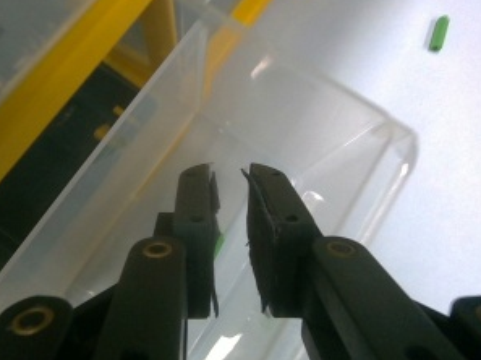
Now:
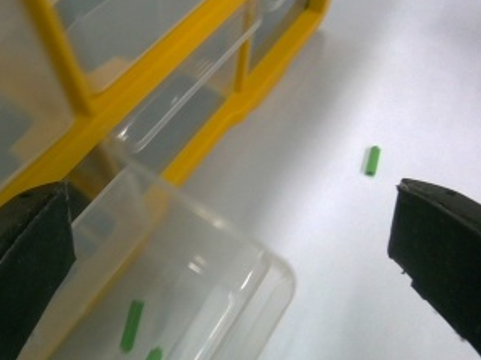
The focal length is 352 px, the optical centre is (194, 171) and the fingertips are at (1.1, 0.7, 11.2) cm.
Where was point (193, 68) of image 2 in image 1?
out of view
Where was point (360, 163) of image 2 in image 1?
[424, 37]
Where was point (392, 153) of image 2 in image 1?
[461, 24]
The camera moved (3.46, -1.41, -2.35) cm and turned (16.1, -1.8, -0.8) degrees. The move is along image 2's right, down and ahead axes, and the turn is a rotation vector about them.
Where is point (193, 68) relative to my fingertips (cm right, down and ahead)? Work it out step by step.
In image 1: out of view, so can't triangulate
Estimated depth ≈ 17.1 cm
Right of the camera = (x − centre x) × depth / focal length = (193 − 194) × 17.1 / 352 = 0.0 cm
Down from the camera = (y − centre y) × depth / focal length = (68 − 171) × 17.1 / 352 = -5.0 cm
Offset = (right, down, depth) − fingertips = (0.0, -5.0, 17.1) − (1.1, 0.7, 11.2) = (-1.1, -5.7, 5.9) cm
Between the fingers? no
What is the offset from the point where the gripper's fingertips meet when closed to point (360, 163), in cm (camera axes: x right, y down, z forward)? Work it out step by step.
In image 1: (424, 37)
Lens distortion: small
Without the rotation = (424, 37) rotated by (-16.1, 1.8, 0.8) degrees = (426, 143)
Parallax in x = 426 − 360 = 66 px
Pixels from centre = 426 − 194 = 232 px
Depth = (focal length × move right − pixels from centre × move ahead) / parallax = (352 × 3.46 − 232 × (-2.35)) / 66 = (1217.92 − (-545.2)) / 66 = 1763.12 / 66 = 26.7 cm
Right of the camera = (x − centre x) × depth / focal length = (360 − 194) × 26.7 / 352 = 12.6 cm
Down from the camera = (y − centre y) × depth / focal length = (163 − 171) × 26.7 / 352 = -0.6 cm
Offset = (right, down, depth) − fingertips = (12.6, -0.6, 26.7) − (1.1, 0.7, 11.2) = (11.5, -1.3, 15.5) cm
Between the fingers? no
